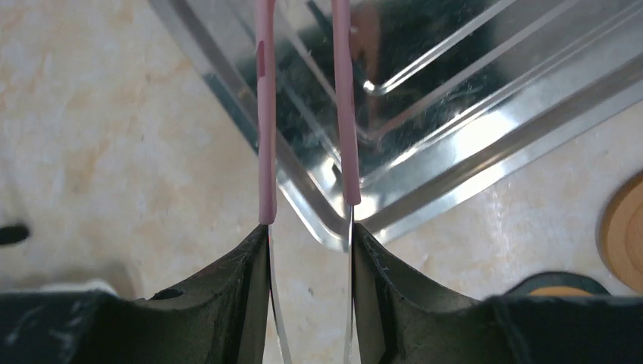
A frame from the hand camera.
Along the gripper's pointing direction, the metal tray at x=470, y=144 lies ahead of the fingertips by 7.3 centimeters.
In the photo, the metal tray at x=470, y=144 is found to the right of the gripper.
